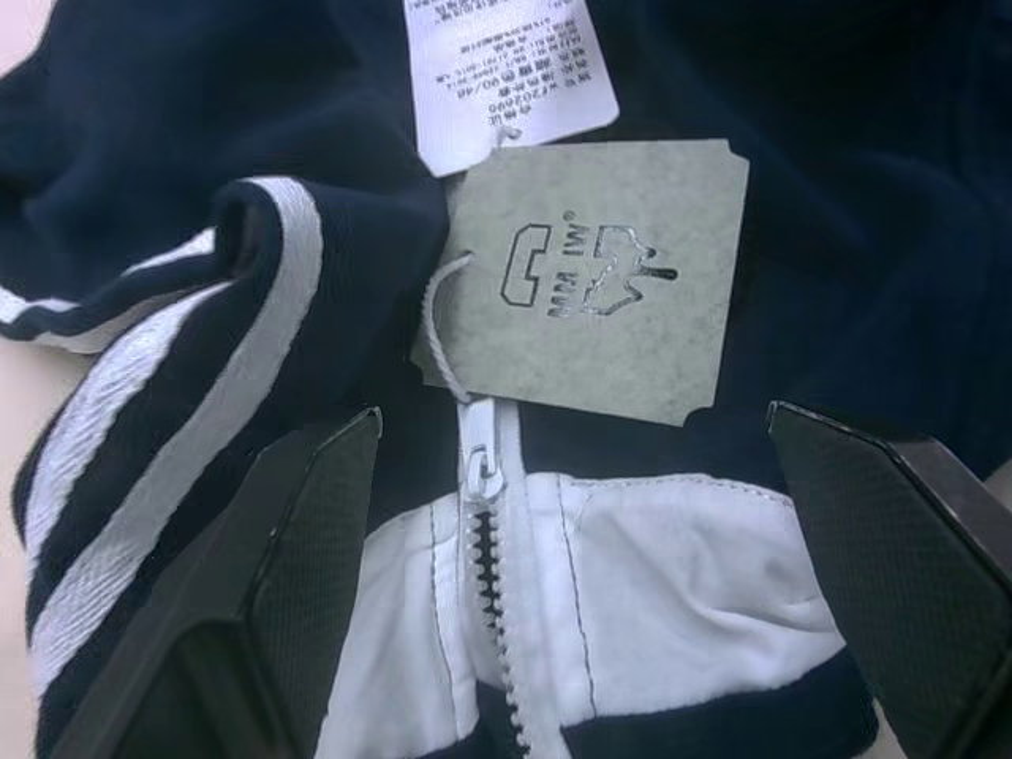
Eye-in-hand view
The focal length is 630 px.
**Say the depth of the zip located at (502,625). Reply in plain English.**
The camera is separated from the zip located at (502,625) by 4.5 inches.

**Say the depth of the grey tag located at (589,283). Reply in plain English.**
The camera is separated from the grey tag located at (589,283) by 5.3 inches.

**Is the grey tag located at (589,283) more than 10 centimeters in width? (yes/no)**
No

